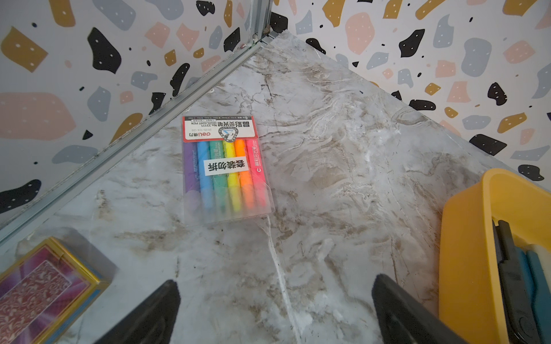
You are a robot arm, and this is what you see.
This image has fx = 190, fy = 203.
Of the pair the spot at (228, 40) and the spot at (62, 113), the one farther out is the spot at (228, 40).
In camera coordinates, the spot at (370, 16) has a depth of 0.335m.
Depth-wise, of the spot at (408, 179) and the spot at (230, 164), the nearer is the spot at (230, 164).
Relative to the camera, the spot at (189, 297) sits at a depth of 0.177m.
